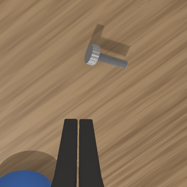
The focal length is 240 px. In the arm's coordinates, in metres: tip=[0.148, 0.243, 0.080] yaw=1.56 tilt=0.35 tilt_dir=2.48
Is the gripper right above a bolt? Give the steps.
Bolt: at (96, 55)
Spot straight below the gripper: (54, 68)
Error right in the picture ~ 0.027 m
Error up in the picture ~ 0.011 m
Picture right, in the arm's axes = (cos(yaw), sin(yaw)) = (cos(1.56), sin(1.56)) = (0.011, 1.000)
Picture up, in the arm's axes = (-sin(yaw), cos(yaw)) = (-1.000, 0.011)
Move = error right * picture right + error up * picture up = 0.027 * (0.011, 1.000) + 0.011 * (-1.000, 0.011) = (-0.011, 0.027) m
Goal = tip + move = (0.148, 0.243) + (-0.011, 0.027) = (0.137, 0.270) m
Distance to move = sqrt((-0.011)**2 + 0.027**2) = 0.029 m
Lined up (within 0.02 m)? 0.029 >= 0.02, so no
